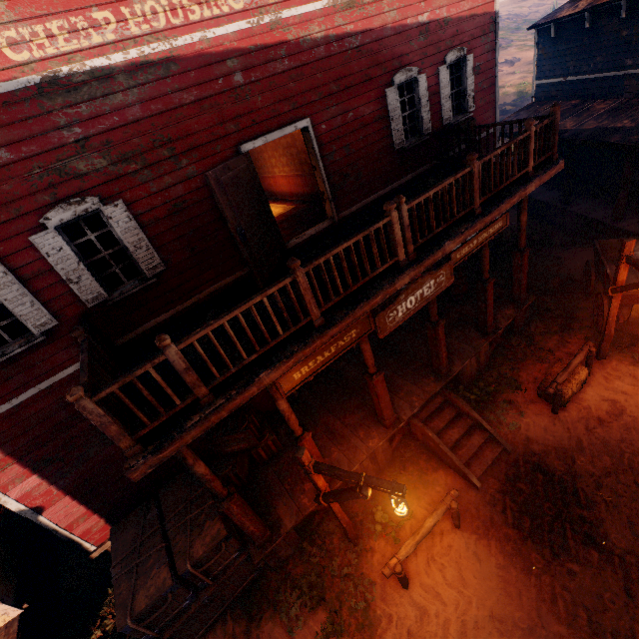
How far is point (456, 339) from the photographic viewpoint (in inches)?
358

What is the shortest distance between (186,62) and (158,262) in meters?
3.47

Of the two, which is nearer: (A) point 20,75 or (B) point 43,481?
(A) point 20,75

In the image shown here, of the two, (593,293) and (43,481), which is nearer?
(43,481)

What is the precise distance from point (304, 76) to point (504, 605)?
34.5ft

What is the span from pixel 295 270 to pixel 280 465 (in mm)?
5331

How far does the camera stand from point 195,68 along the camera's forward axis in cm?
556

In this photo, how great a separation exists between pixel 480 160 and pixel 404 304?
2994 mm

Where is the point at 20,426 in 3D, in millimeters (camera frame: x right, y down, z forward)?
(-5433, 1950, 5805)

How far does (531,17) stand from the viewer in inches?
2413

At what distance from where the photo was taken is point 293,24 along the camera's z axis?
6207 millimetres

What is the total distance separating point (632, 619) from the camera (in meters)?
4.84

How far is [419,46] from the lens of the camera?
796 centimetres

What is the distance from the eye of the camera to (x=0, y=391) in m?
5.48

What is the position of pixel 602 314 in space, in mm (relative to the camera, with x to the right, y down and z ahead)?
(7800, -151, 8805)

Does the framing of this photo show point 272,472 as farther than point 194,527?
Yes

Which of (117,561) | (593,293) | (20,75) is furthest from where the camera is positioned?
(593,293)

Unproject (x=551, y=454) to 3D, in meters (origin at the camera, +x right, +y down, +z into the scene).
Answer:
(5.05, 2.94, 6.95)

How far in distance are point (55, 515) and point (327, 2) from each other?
11900 mm

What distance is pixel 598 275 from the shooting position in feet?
31.7

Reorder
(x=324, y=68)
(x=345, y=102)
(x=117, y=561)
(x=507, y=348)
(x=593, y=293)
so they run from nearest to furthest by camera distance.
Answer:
(x=117, y=561), (x=324, y=68), (x=345, y=102), (x=507, y=348), (x=593, y=293)

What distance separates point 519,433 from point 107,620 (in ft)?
33.1

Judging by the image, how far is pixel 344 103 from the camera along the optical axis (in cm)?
734
